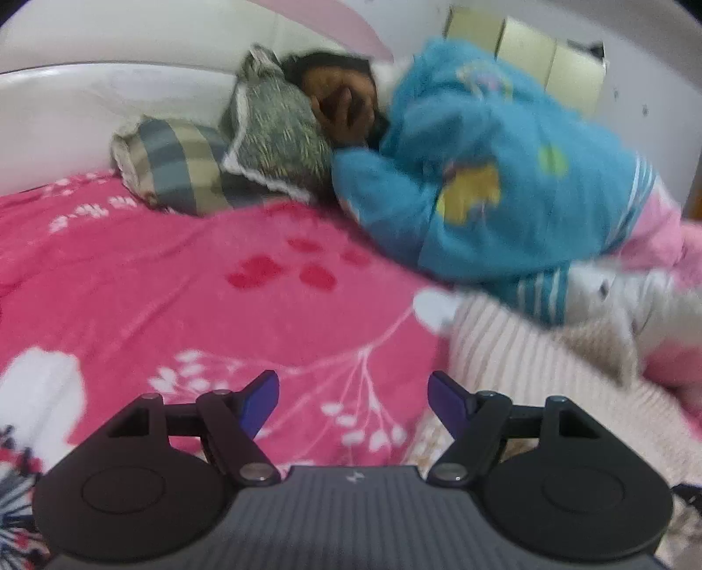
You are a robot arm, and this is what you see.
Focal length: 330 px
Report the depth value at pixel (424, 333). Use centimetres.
34.4 centimetres
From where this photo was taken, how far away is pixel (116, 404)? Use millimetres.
157 millimetres
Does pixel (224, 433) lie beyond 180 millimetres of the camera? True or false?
False
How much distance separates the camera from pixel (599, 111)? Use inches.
58.0 inches
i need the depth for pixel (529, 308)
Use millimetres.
424 millimetres
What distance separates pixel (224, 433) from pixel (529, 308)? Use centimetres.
45.0 centimetres
